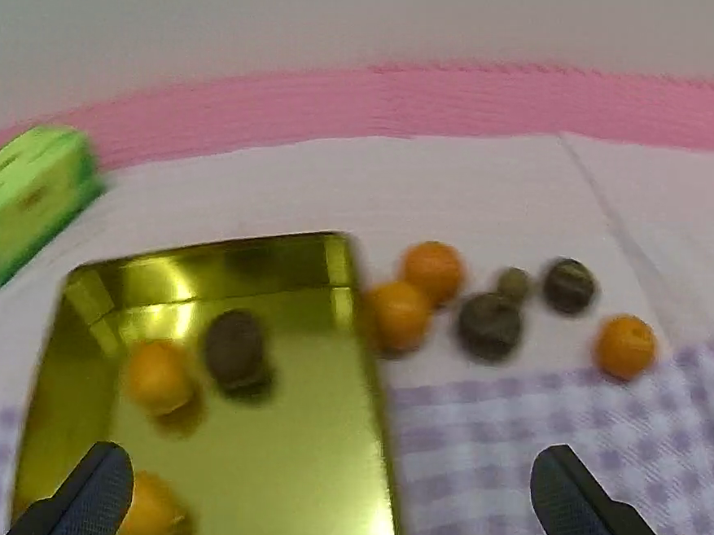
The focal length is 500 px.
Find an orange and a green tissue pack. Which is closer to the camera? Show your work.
Orange: at (430, 265), depth ≈ 28.4 cm
Green tissue pack: at (9, 206), depth ≈ 31.5 cm
Comparison: 28.4 < 31.5
Closer: orange
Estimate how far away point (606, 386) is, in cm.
25.8
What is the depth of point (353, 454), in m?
0.24
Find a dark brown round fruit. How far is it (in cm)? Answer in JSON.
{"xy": [570, 287], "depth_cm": 28.5}
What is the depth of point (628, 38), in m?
0.48
